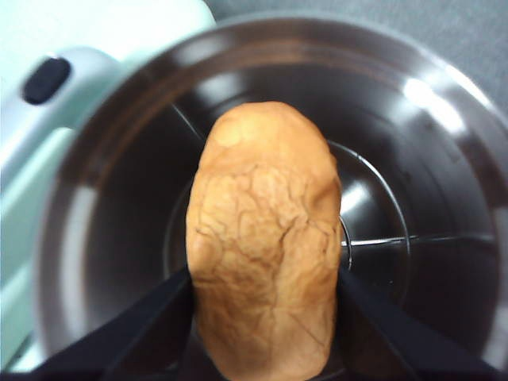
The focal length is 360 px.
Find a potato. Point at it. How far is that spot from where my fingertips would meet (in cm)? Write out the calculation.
Where the fingertips would meet: pixel (263, 275), depth ≈ 12.3 cm
Potato: pixel (263, 225), depth ≈ 10.4 cm
Ahead = object depth − fingertip depth = 10.4 − 12.3 = -1.9 cm
Right of the fingertips ≈ 0.0 cm
Down from the fingertips ≈ -1.9 cm
Straight-line distance = √(ahead² + right² + down²) = √((-1.9)² + 0.0² + (-1.9)²) = 2.7 cm
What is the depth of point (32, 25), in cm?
24.9
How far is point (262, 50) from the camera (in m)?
0.13
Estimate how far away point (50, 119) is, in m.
0.14
